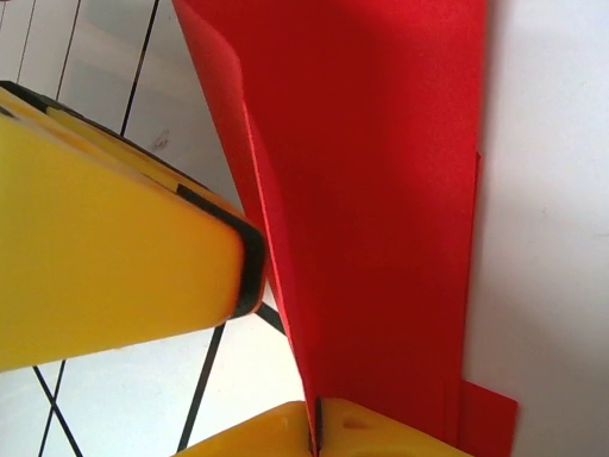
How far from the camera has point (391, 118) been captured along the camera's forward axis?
97mm

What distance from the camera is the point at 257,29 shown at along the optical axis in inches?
5.22

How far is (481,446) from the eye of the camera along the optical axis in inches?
3.00

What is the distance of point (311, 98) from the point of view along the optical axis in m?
0.114

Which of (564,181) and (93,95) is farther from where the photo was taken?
(93,95)

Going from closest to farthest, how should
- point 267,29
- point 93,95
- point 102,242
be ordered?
point 102,242 < point 267,29 < point 93,95

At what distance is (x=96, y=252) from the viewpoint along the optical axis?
0.206 feet

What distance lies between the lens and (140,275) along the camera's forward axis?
0.217 feet

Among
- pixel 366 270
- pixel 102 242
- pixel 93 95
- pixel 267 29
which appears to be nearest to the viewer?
pixel 102 242

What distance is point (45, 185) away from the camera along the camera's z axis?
5.9 centimetres

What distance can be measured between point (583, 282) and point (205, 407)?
0.103m

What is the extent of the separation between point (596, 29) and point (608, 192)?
0.026 m

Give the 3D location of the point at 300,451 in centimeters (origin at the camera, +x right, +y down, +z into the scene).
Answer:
(-0.1, 3.3, 6.8)

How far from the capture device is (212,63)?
0.150 metres

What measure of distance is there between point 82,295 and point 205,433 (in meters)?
0.084

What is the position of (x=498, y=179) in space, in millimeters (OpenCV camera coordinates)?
(34, -9, 82)

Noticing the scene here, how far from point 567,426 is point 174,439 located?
0.113 meters

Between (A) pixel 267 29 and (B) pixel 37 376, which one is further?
(B) pixel 37 376

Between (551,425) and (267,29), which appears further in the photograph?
(267,29)

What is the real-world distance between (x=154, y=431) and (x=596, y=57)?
0.152 metres

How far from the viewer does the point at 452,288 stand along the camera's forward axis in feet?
0.276

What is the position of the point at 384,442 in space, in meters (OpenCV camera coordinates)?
(0.012, 0.033, 0.070)

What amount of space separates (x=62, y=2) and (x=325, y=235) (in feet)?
0.885
